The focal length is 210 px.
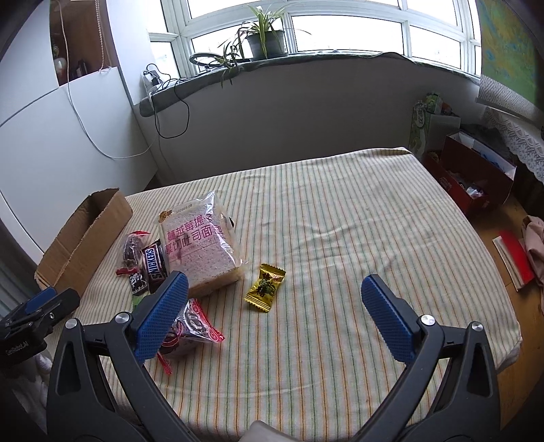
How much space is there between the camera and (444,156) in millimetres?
540

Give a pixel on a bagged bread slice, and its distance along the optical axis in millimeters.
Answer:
[201, 251], 207 millimeters

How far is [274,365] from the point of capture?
0.493 ft

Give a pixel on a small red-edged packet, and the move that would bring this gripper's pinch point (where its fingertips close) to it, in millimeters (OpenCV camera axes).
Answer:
(190, 328), offset (-77, 68, 33)

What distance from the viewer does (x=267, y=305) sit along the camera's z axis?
0.195 m

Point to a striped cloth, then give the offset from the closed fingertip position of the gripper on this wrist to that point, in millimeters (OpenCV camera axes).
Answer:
[340,221], offset (86, -28, 133)

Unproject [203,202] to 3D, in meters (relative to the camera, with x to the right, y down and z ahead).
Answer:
(-0.082, -0.015, 0.238)

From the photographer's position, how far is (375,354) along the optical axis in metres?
0.138

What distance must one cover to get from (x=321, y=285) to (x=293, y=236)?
0.077 meters

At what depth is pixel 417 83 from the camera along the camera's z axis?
54.4 cm

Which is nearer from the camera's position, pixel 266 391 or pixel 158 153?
pixel 266 391

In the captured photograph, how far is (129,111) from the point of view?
610 millimetres

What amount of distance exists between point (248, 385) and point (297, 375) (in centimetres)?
4.5

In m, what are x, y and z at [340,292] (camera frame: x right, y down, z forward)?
(0.067, 0.077, 0.191)

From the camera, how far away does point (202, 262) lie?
203 mm

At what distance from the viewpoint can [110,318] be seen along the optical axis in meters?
0.196

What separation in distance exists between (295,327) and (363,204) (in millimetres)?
188

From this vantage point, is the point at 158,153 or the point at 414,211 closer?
the point at 414,211

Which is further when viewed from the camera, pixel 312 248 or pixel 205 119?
pixel 205 119

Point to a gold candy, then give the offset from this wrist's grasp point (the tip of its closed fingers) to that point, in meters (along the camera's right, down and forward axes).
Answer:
(266,287), offset (-0.008, 0.037, 0.074)

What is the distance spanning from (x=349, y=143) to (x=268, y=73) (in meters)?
0.396
